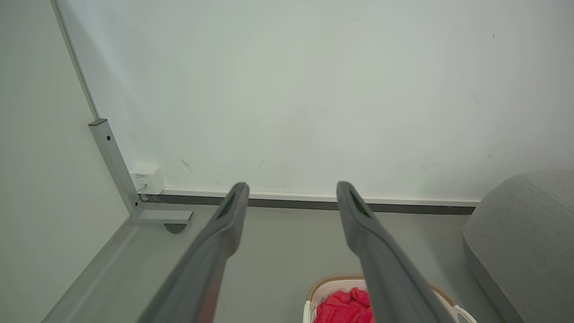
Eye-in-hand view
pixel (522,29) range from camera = 523mm.
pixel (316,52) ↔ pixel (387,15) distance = 191mm.
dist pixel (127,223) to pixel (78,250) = 170mm.
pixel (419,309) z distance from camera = 54mm.
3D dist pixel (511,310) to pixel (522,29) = 693mm.
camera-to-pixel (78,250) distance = 508mm.
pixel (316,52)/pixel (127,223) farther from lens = Pixel (127,223).
